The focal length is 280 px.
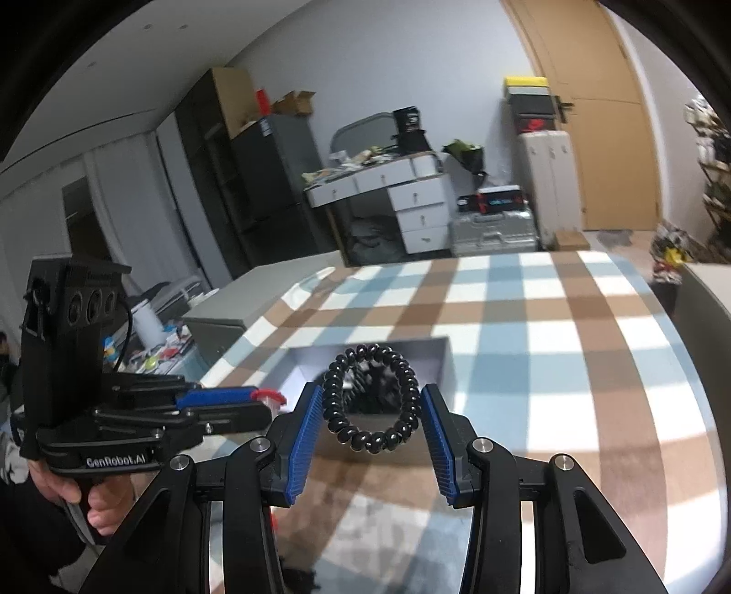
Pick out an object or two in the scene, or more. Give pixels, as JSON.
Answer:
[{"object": "box", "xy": [438, 366]}, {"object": "black spiral hair tie", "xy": [369, 442]}]

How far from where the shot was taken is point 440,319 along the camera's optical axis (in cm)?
39.7

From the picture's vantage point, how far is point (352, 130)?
186.1 centimetres

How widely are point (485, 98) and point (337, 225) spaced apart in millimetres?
1536

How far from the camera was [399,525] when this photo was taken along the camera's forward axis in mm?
164

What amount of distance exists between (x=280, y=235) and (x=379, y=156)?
3.409 ft

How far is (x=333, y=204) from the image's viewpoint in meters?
2.106

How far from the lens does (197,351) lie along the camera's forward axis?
2.721ft

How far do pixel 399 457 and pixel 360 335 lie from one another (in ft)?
0.778

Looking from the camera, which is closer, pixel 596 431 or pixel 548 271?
pixel 596 431

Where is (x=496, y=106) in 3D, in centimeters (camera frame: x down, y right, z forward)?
(-147.9, 86.9, 141.7)

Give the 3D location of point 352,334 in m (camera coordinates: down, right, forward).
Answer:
(0.026, -0.031, 0.433)

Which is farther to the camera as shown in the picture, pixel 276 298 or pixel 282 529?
pixel 276 298

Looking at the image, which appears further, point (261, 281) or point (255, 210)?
point (255, 210)

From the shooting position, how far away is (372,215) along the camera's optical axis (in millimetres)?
2185

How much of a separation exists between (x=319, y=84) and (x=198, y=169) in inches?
58.18

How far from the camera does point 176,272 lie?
276.7cm

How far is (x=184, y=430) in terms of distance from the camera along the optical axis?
109 millimetres
